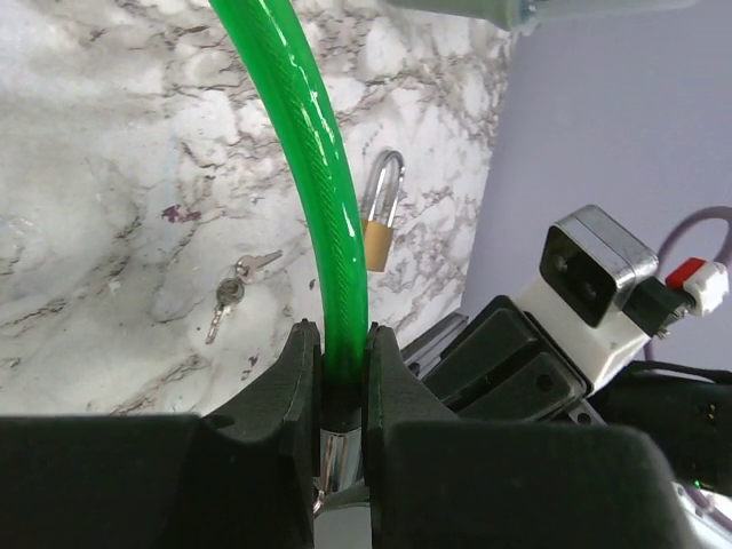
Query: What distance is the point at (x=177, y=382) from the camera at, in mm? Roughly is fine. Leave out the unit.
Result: 274
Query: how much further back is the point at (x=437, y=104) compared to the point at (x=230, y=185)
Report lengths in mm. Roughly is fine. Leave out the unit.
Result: 220
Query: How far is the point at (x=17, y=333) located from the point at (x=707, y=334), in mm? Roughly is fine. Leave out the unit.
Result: 787
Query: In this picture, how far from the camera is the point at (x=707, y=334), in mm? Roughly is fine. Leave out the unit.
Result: 643
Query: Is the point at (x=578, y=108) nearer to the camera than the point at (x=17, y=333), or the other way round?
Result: point at (x=17, y=333)
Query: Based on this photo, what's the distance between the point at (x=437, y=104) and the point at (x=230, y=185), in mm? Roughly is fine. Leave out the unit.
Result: 303
